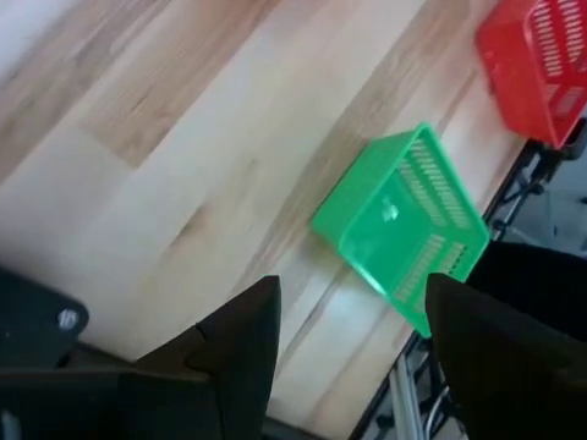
Input: whether point (418,83) is farther from the viewer than point (162,318)
Output: Yes
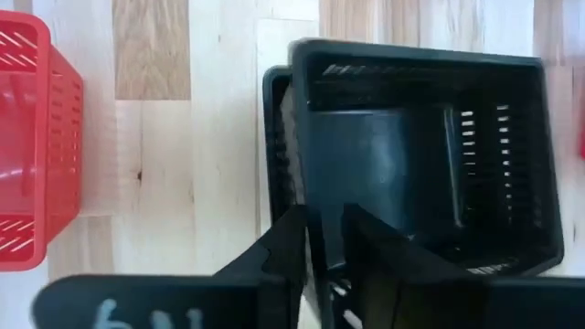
Input: whether point (437,73) is farther from the viewer than point (162,16)
Output: No
